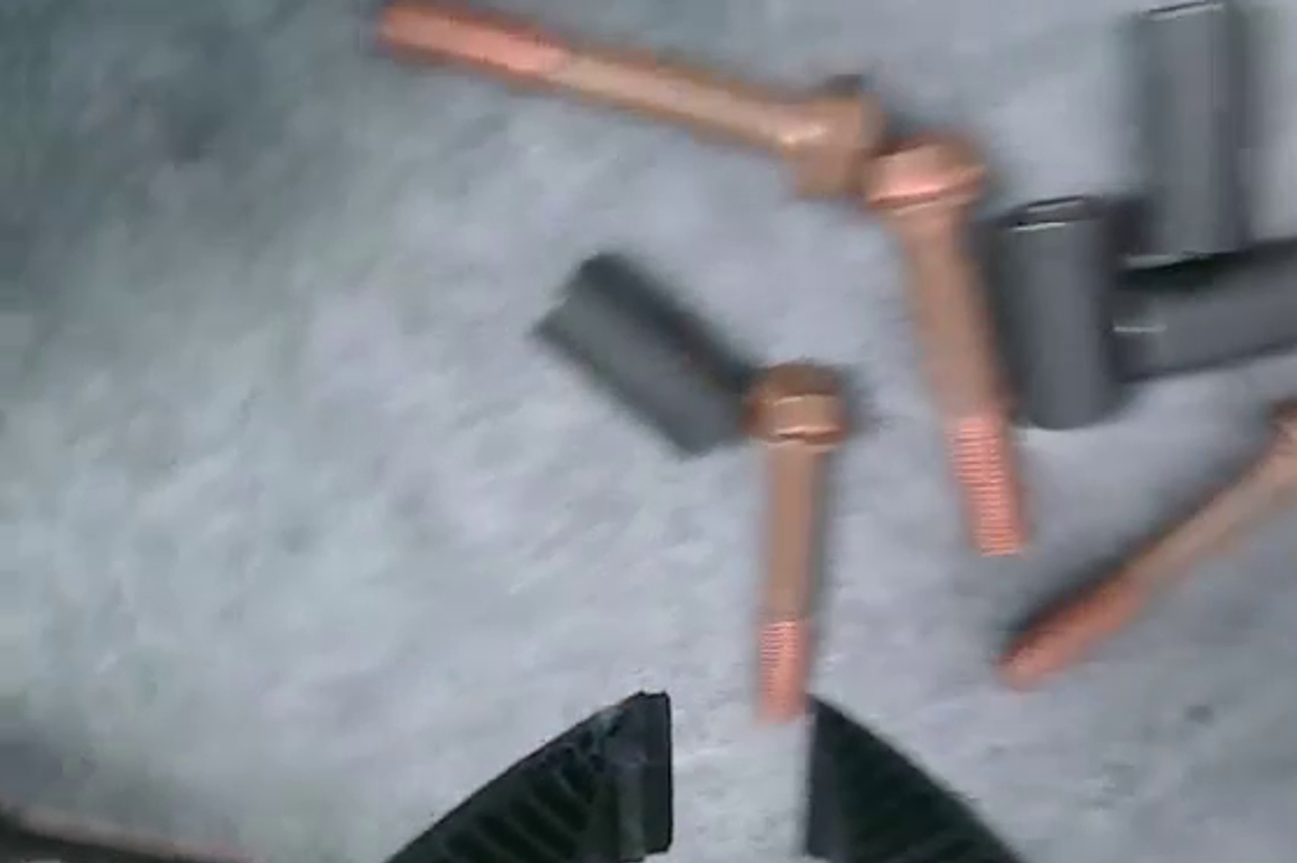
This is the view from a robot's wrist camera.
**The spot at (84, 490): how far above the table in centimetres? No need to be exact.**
0 cm

